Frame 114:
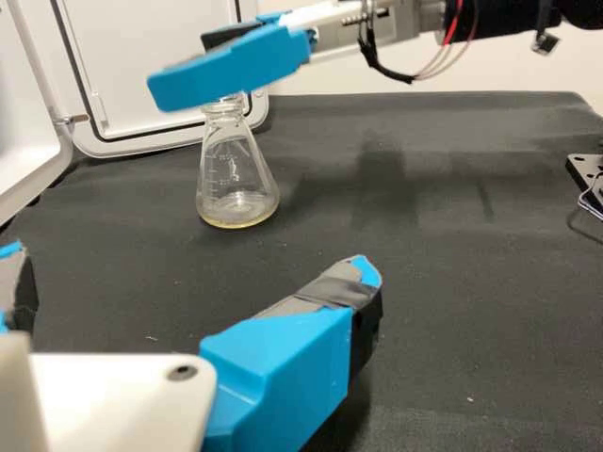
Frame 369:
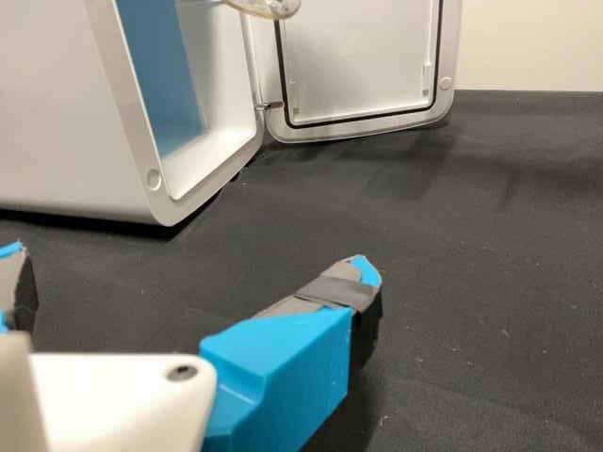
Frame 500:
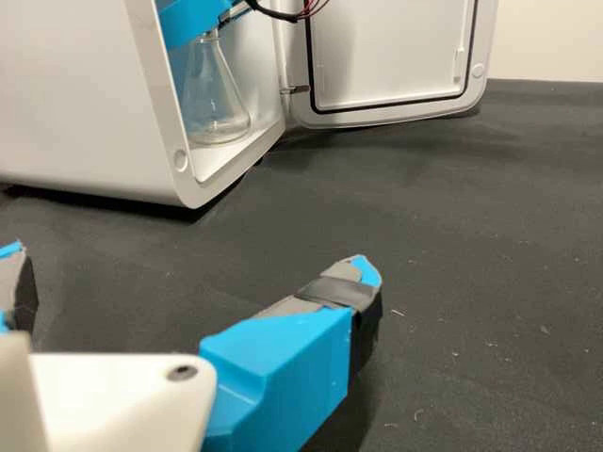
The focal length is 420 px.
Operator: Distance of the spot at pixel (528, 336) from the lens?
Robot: 239 mm
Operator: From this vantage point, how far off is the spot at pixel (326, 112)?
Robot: 542 mm
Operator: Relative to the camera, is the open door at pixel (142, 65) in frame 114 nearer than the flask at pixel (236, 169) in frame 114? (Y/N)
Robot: N
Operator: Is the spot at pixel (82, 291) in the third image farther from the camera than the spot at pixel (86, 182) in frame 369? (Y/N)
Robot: N
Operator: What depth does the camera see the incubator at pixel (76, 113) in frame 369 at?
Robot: 327 mm
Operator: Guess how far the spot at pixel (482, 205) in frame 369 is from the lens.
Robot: 387 mm
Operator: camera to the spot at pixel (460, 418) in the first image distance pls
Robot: 207 mm
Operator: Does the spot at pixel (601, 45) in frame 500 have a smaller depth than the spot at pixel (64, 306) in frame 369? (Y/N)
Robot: N
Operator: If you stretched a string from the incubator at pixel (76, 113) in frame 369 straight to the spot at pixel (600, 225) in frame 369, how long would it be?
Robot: 420 mm
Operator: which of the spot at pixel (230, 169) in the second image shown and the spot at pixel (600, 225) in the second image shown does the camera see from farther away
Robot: the spot at pixel (230, 169) in the second image shown
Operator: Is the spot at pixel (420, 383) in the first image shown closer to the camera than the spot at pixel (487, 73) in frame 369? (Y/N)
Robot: Y
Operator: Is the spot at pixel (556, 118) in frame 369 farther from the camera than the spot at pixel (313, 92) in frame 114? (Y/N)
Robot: N
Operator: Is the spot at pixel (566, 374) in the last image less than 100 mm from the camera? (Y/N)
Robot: N
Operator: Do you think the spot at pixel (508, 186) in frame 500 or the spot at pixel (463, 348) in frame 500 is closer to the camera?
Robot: the spot at pixel (463, 348) in frame 500
